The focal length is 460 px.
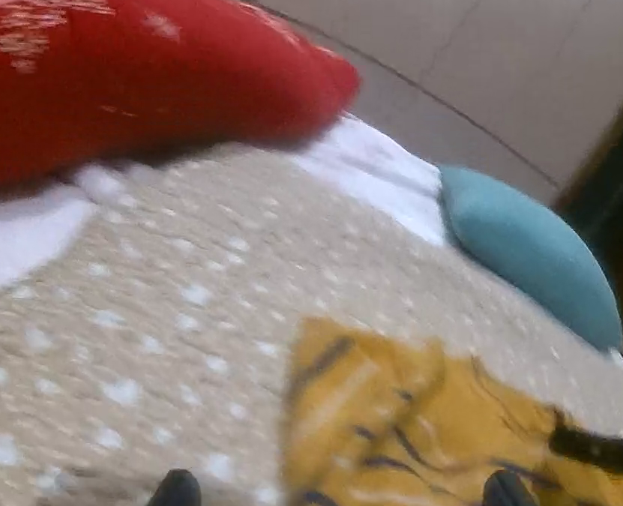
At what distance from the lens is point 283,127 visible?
2.006ft

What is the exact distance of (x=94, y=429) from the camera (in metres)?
0.166

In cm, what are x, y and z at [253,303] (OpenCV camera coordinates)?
(-3.8, 3.3, 30.1)

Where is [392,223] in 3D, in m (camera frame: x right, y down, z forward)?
(0.096, -0.036, 0.542)

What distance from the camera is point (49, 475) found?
137 millimetres

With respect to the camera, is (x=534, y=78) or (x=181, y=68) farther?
(x=534, y=78)

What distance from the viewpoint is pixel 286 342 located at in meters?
0.286

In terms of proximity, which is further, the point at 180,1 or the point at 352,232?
the point at 352,232

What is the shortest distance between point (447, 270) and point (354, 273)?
0.532 ft

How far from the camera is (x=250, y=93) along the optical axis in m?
0.480

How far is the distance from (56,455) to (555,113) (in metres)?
2.134

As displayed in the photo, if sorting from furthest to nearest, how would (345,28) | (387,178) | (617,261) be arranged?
(617,261) > (345,28) > (387,178)

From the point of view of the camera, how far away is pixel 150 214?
31.4 centimetres

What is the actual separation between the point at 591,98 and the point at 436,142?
0.776 m

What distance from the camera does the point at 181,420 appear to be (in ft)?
0.638

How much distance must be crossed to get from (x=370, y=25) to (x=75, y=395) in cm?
185.3

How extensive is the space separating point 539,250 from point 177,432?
623 millimetres

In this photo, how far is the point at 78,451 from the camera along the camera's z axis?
0.503 ft

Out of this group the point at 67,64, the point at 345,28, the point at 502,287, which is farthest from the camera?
the point at 345,28

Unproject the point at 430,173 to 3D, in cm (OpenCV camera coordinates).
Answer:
(28.7, -20.3, 109.4)

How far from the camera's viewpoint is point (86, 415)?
0.169m

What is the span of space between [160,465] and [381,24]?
1876 mm
